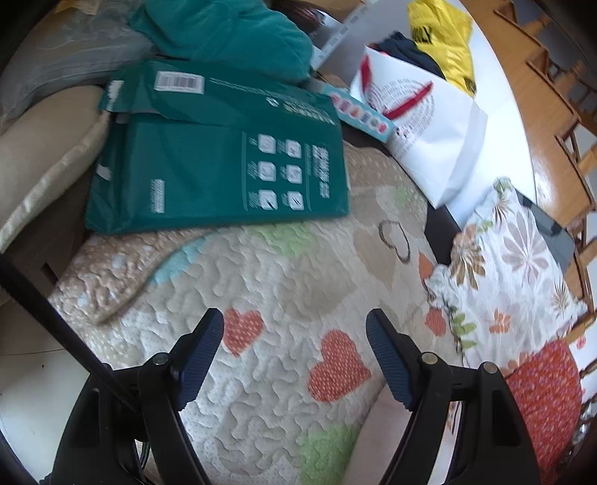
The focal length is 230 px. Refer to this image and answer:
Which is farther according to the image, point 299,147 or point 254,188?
point 299,147

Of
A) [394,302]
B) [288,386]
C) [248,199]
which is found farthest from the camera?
[394,302]

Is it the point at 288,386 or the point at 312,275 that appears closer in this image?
the point at 288,386

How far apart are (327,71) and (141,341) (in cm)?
80.0

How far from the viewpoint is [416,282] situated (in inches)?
16.95

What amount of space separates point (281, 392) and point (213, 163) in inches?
9.34

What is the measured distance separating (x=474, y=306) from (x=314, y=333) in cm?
44.0

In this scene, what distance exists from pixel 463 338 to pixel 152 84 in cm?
72.3

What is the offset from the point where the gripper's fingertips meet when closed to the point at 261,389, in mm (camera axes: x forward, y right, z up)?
(53, -31, -95)

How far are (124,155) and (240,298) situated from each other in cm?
18.0

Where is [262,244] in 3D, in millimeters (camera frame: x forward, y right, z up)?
(257, -37, 6)

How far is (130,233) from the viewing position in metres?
0.175

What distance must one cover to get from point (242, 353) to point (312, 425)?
109 mm

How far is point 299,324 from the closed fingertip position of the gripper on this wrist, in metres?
0.118

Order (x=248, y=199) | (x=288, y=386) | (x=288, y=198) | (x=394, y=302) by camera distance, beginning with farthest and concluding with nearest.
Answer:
1. (x=394, y=302)
2. (x=288, y=198)
3. (x=248, y=199)
4. (x=288, y=386)

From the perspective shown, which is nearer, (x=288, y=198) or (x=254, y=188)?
(x=254, y=188)

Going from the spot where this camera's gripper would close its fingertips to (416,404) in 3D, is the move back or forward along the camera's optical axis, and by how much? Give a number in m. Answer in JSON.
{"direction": "back", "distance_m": 0.078}

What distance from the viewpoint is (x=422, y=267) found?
0.472m

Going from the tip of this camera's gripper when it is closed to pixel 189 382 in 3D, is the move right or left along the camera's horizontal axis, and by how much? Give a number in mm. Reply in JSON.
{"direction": "left", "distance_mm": 37}

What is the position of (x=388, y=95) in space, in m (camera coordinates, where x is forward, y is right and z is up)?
(0.401, 0.212, 0.351)

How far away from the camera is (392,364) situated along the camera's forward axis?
0.251 feet

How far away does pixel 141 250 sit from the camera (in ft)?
0.575

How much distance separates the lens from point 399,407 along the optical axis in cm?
26.1

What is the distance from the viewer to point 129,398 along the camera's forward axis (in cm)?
4.8

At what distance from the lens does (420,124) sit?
420mm

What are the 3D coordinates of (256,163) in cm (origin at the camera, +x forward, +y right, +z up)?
(24.2, -4.3, 9.8)

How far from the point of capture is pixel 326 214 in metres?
0.316
